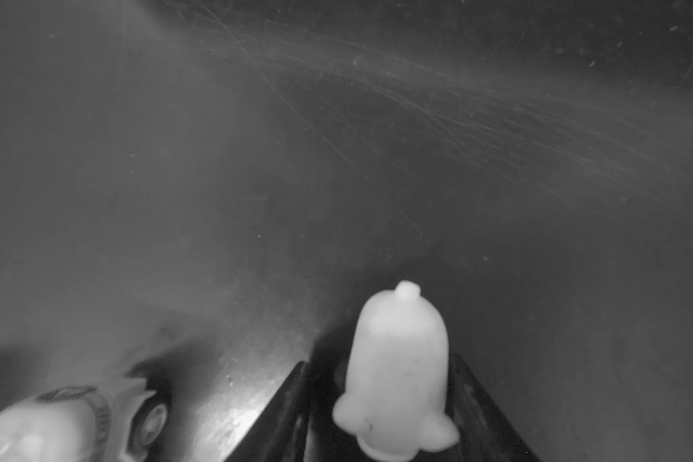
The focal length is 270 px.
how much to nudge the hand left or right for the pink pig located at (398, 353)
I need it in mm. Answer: 9 mm right
